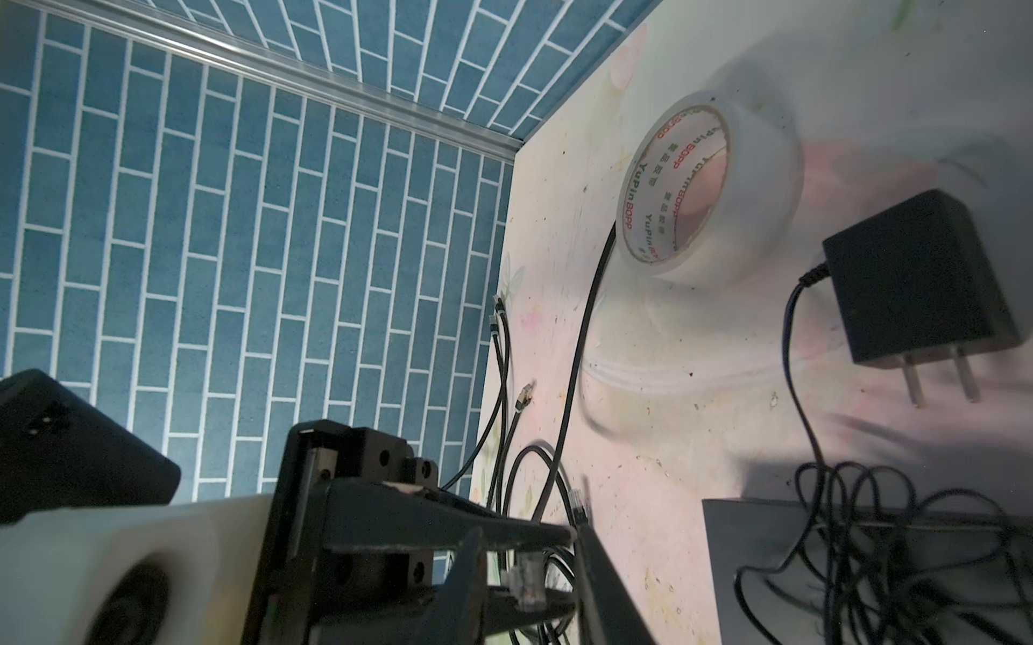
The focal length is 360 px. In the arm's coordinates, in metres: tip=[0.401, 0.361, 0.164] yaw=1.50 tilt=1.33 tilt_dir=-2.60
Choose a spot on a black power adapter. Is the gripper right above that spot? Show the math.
Black power adapter: at (921, 280)
Going straight down, the gripper lands at: (809, 535)
Gap right in the image ~ 0.058 m
Gap up in the image ~ 0.071 m
Image right, in the arm's axes = (cos(yaw), sin(yaw)) = (cos(1.50), sin(1.50)) = (0.071, 0.997)
Image up, in the arm's axes = (-sin(yaw), cos(yaw)) = (-0.997, 0.071)
Move = gap right * image right + gap up * image up = 0.058 * (0.071, 0.997) + 0.071 * (-0.997, 0.071) = (-0.067, 0.063) m
Goal = tip + move = (0.401, 0.361) + (-0.067, 0.063) = (0.334, 0.424) m
Length of the move = sqrt((-0.067)**2 + 0.063**2) = 0.092 m
Lined up (within 0.02 m)? 0.092 >= 0.02, so no
